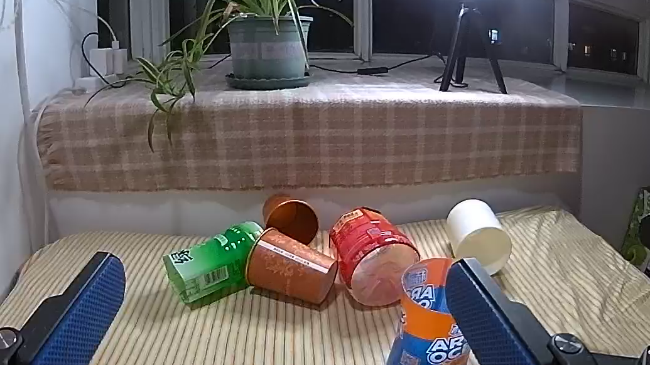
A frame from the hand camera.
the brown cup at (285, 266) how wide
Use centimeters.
5.8 centimeters
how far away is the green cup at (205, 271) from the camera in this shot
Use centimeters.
38.2 centimeters
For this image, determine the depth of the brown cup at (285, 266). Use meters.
0.384 meters
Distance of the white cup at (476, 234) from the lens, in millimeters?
400 millimeters
